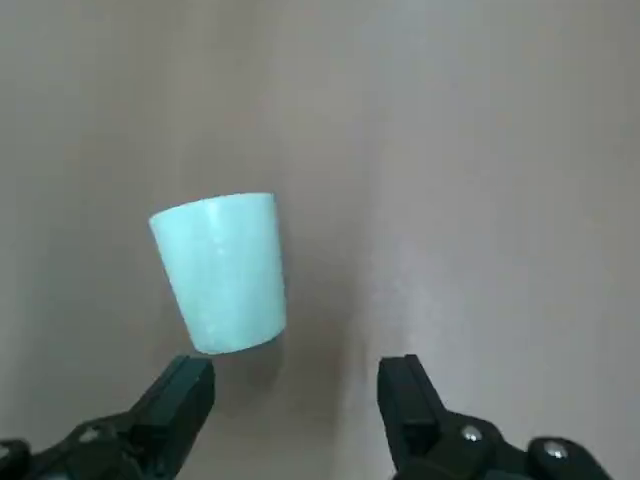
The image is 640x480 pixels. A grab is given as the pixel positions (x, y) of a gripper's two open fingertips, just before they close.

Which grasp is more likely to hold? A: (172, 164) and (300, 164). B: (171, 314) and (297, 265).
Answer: B

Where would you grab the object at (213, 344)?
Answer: [[159, 295], [299, 262]]

